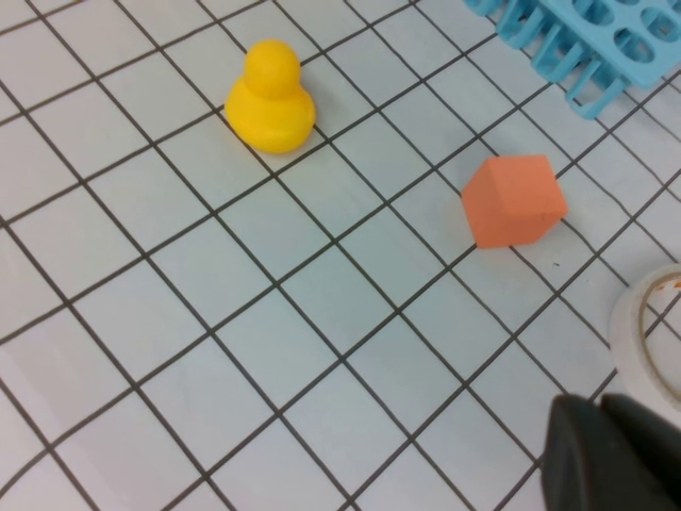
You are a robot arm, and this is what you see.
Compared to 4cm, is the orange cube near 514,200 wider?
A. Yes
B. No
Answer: A
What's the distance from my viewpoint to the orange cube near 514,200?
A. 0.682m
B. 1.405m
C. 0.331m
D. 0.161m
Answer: C
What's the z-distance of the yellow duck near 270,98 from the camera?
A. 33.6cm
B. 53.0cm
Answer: A
